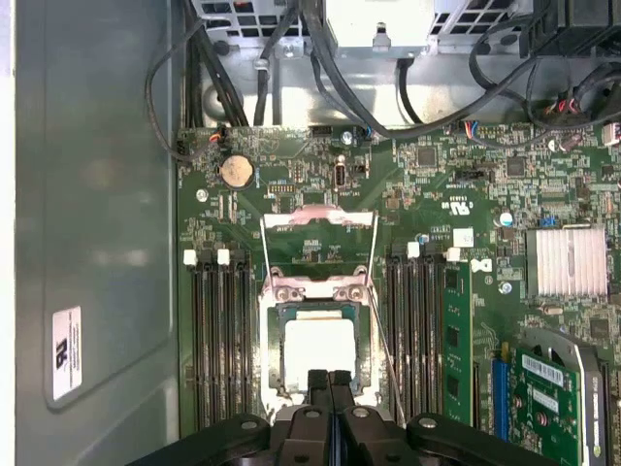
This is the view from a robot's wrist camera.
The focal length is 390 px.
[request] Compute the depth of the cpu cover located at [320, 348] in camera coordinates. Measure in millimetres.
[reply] 239 millimetres.
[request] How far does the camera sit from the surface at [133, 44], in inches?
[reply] 7.7 inches.
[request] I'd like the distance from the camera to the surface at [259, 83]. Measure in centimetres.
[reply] 26.6 centimetres.
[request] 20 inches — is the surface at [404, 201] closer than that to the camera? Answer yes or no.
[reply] Yes.
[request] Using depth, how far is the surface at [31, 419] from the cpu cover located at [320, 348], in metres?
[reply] 0.152 metres.
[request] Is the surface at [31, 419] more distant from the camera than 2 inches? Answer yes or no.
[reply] Yes.
